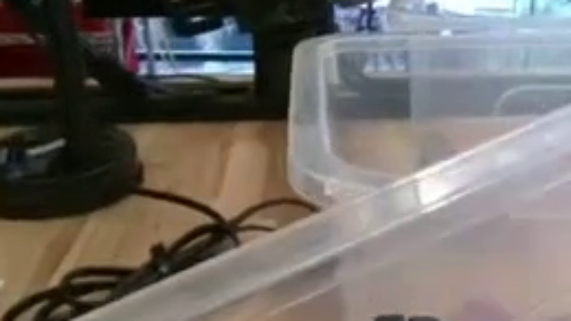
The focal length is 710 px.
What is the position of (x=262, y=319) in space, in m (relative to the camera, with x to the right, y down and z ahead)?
(-0.012, 0.086, 0.380)

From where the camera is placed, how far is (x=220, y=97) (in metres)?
0.711

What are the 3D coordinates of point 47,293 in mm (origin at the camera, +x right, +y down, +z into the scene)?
(-129, 73, 396)

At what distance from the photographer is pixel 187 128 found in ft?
2.255

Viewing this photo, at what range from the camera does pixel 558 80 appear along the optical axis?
360mm

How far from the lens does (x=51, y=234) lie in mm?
492

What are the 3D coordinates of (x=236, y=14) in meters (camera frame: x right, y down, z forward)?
(-0.031, -0.094, 0.478)

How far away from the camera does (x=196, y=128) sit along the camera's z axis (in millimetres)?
687

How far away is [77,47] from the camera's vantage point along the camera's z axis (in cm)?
50.9

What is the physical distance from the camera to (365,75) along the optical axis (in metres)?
0.344

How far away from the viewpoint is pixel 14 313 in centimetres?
38.4

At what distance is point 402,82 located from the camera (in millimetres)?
350
